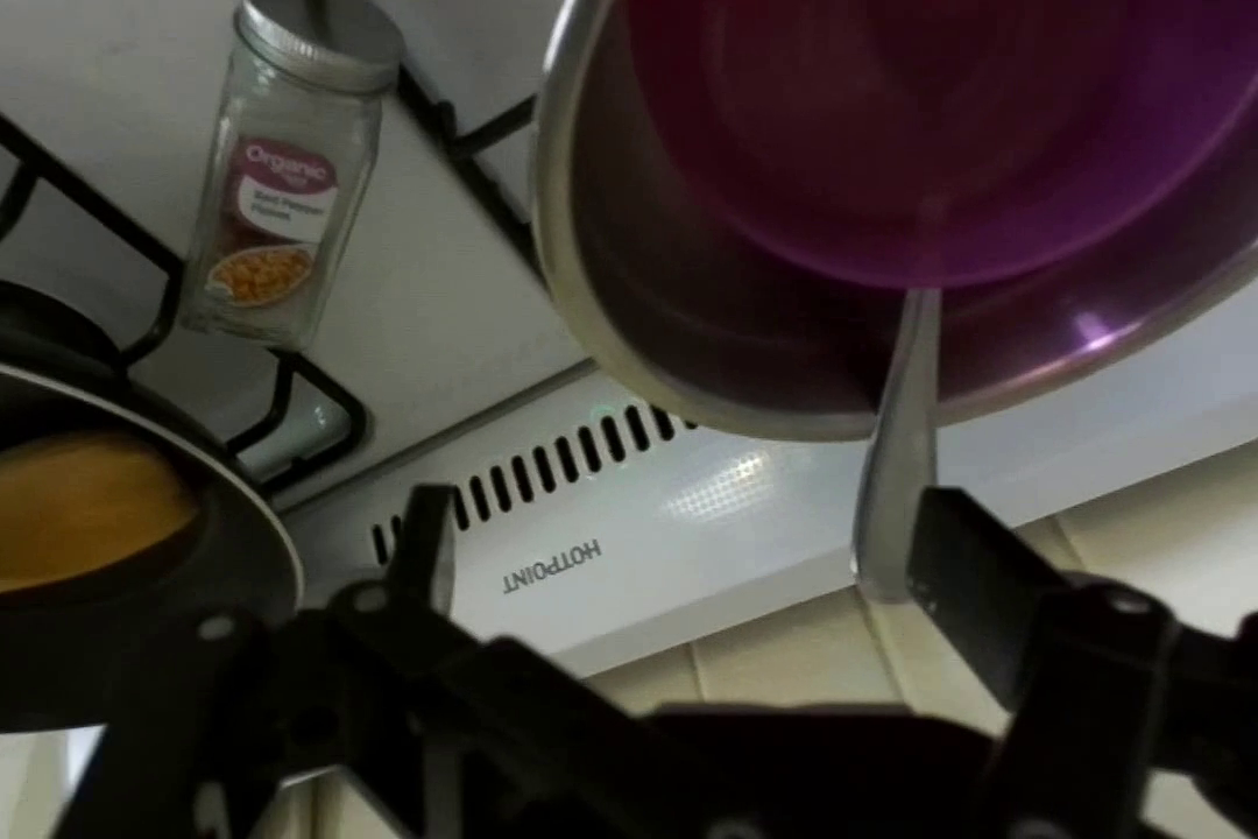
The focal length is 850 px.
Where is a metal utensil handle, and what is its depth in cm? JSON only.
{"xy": [899, 455], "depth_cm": 21.3}
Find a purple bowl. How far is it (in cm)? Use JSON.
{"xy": [910, 128], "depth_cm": 19.9}
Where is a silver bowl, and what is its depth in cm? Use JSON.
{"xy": [652, 274], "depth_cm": 20.4}
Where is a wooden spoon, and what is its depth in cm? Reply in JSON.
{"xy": [58, 501], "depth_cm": 32.3}
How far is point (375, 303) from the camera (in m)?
0.33
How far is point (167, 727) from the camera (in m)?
0.09
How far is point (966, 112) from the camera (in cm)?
19.5
